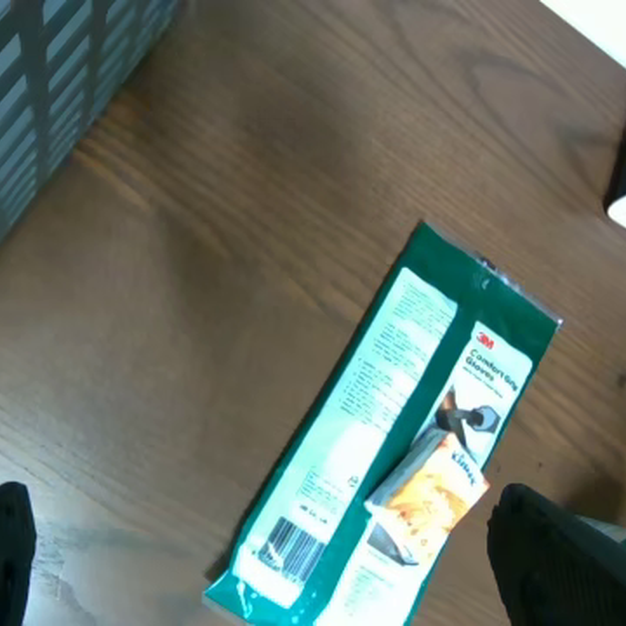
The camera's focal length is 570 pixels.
- Which way would a fan aimed from the barcode near [289, 555] at the green packet near [452, 336] push the air, right or left as seen by the camera?
- right
- Looking at a see-through print of this image from behind, is the barcode near [289, 555] to the left or right of the green packet near [452, 336]?
- right
